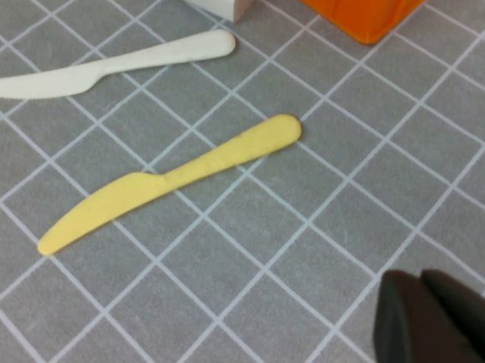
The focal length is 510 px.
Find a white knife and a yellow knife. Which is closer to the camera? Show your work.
White knife: at (70, 80), depth ≈ 35.9 cm
Yellow knife: at (134, 189), depth ≈ 31.8 cm
Comparison: 31.8 < 35.9
Answer: yellow knife
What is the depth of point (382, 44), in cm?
37.4
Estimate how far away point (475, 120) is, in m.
0.34
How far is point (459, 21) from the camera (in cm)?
38.3
